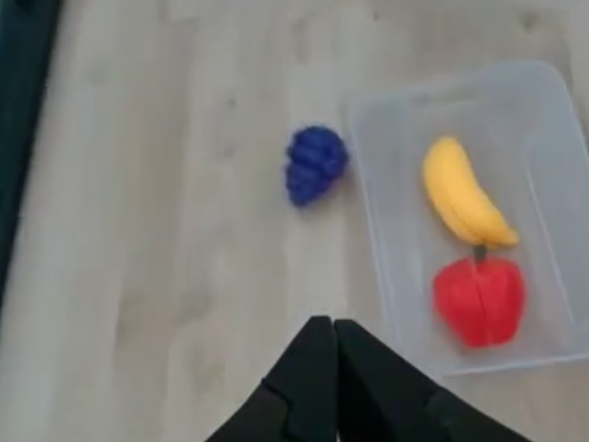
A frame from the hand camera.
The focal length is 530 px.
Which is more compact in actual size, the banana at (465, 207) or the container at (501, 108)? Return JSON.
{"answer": "banana"}
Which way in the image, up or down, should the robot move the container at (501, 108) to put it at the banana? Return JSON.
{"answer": "down"}
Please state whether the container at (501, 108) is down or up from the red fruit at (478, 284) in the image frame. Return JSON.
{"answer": "up"}
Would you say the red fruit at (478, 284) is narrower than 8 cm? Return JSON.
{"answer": true}
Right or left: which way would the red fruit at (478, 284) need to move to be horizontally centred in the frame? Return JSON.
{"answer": "left"}
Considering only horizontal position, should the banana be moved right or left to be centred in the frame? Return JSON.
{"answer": "left"}
